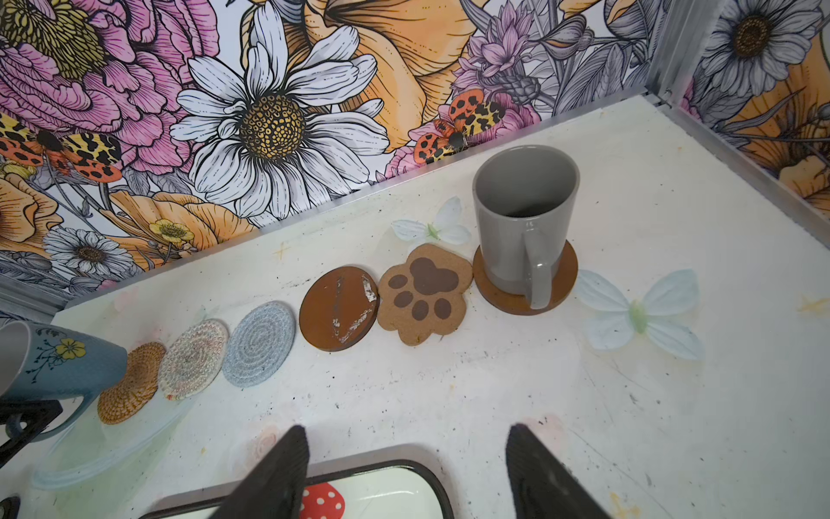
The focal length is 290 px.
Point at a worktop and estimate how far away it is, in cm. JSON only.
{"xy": [449, 382], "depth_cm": 29.7}
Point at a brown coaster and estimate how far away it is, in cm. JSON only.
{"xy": [505, 298], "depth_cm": 31.5}
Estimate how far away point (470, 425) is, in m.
0.272
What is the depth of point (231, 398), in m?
0.364
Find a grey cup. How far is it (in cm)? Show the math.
Position in the image: (521, 224)
Opposite edges: (475, 210), (567, 233)
Size in pixels = √((567 − 475)² + (233 − 210)²) = 95 px
Actual size ≈ 7.7 cm
Distance = focal length × actual size / size in pixels = 290 × 7.7 / 95 = 23.5 cm
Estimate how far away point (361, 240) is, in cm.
43.6
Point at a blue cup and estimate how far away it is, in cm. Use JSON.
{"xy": [68, 363], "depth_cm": 33.1}
